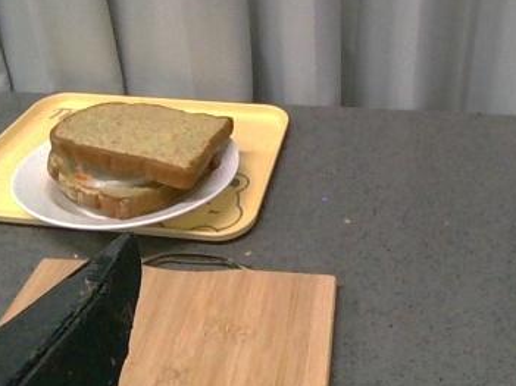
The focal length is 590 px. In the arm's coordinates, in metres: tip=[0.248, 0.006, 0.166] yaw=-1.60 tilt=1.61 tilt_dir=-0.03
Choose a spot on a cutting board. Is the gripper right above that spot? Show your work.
Cutting board: at (225, 370)
Where the gripper would land: below the image
Error right in the image ≈ -0.078 m
Error up in the image ≈ 0.179 m
Image right, in the arm's axes = (cos(yaw), sin(yaw)) = (cos(-1.60), sin(-1.60)) = (-0.029, -1.000)
Image up, in the arm's axes = (-sin(yaw), cos(yaw)) = (1.000, -0.029)
Move = error right × image right + error up × image up = -0.078 × (-0.029, -1.000) + 0.179 × (1.000, -0.029) = (0.181, 0.073) m
Goal = tip + move = (0.248, 0.006) + (0.181, 0.073) = (0.429, 0.079) m
Length of the move = √(0.181² + 0.073²) = 0.195 m
Lined up (within 0.02 m)? 0.195 ≥ 0.02, so no
